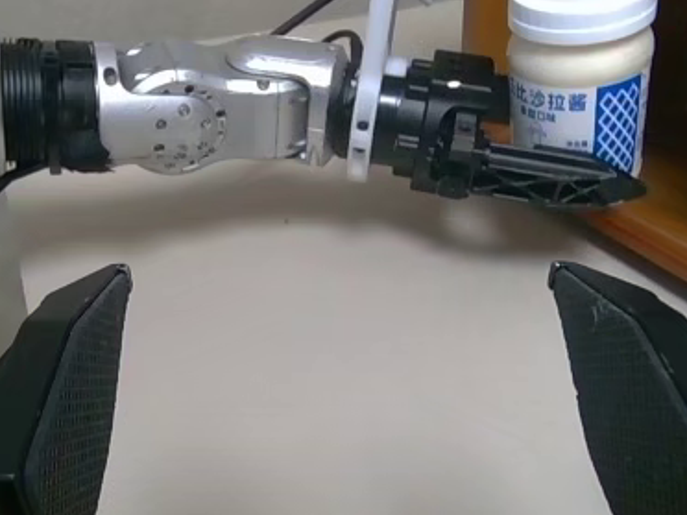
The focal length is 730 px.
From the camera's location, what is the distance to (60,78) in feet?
0.98

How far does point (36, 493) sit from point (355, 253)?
32.0cm

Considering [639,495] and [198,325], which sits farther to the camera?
[198,325]

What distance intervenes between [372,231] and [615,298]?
0.31m

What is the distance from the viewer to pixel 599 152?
318 mm

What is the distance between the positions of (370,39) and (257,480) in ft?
0.60

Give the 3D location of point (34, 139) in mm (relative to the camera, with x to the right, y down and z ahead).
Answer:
(-132, -51, 300)

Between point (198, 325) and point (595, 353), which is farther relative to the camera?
point (198, 325)

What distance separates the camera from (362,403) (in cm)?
29.1

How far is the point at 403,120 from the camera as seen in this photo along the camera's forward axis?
0.32 meters

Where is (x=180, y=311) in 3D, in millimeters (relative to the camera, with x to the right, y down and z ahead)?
(-77, 25, 339)

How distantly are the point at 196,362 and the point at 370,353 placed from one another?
75 millimetres

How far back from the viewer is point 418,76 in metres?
0.32

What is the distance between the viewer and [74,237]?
1.287ft

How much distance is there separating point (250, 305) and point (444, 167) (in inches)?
4.34

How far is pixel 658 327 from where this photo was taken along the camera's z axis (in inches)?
3.39

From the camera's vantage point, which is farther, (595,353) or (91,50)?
(91,50)

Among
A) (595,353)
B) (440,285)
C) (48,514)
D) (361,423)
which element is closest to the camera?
(48,514)

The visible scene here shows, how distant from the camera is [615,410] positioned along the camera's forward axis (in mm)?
89

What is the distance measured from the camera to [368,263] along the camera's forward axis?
376 millimetres

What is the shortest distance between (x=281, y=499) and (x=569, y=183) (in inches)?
6.88

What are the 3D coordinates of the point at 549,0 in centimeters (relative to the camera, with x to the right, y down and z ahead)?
(8.2, -10.3, 29.5)

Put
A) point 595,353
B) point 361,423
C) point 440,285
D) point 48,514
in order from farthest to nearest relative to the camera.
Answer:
point 440,285
point 361,423
point 595,353
point 48,514
